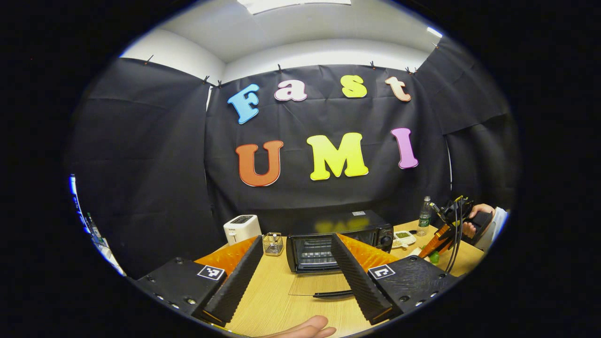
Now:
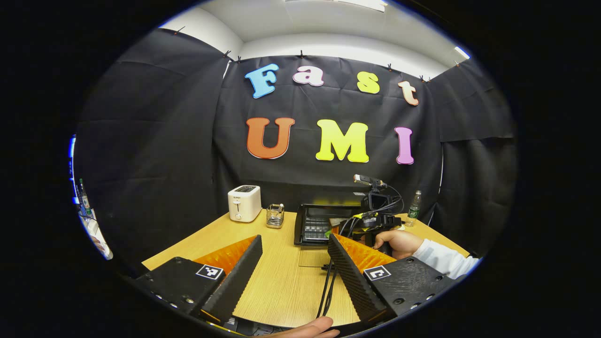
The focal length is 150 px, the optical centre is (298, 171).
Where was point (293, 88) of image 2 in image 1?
[277, 107]
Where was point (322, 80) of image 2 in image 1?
[305, 93]
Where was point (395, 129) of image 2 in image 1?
[392, 132]
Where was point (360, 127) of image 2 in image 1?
[353, 137]
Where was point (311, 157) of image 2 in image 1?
[306, 179]
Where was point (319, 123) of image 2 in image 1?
[309, 140]
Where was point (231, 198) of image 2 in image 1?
[227, 230]
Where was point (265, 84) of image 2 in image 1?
[248, 107]
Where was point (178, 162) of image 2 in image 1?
[175, 197]
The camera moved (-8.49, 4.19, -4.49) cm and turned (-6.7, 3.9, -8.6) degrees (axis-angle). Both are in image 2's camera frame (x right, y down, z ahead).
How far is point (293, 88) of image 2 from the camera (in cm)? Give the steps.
In image 1: (277, 107)
Lens distortion: too large to triangulate
Depth ≈ 85.6 cm
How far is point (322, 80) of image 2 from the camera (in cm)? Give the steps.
In image 1: (305, 93)
Lens distortion: too large to triangulate
Depth ≈ 84.8 cm
